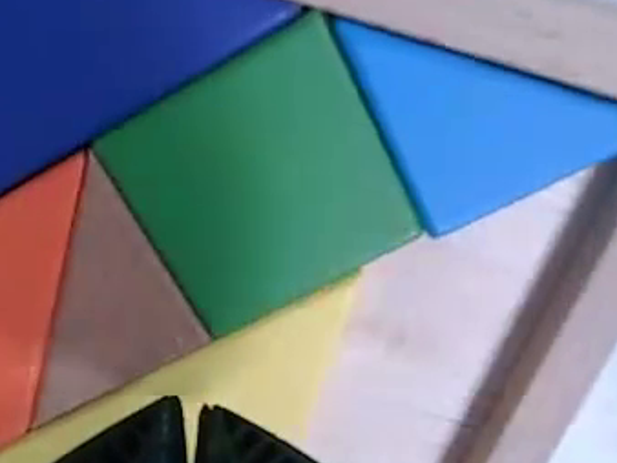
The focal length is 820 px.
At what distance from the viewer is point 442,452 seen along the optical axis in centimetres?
15.2

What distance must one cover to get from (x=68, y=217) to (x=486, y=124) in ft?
0.21

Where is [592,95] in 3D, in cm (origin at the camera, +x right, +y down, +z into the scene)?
(4.0, -1.9, 12.5)

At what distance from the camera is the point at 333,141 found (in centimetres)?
12.3

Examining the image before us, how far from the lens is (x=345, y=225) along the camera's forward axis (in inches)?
5.03

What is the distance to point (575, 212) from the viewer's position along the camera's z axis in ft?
0.45

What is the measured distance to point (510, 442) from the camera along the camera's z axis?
0.483 ft

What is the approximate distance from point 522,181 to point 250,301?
45 millimetres

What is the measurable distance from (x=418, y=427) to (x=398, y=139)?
56 mm

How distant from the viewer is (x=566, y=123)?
12.4 cm

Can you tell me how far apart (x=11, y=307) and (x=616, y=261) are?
0.10 metres

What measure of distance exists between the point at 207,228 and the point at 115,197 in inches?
0.59

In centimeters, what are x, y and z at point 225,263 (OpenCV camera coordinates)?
(-1.3, 0.5, 12.9)

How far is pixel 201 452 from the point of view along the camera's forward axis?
12.2cm

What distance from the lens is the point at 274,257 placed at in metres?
0.13

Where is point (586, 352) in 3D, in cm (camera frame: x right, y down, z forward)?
(4.6, 2.0, 14.1)

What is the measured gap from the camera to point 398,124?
0.12 meters
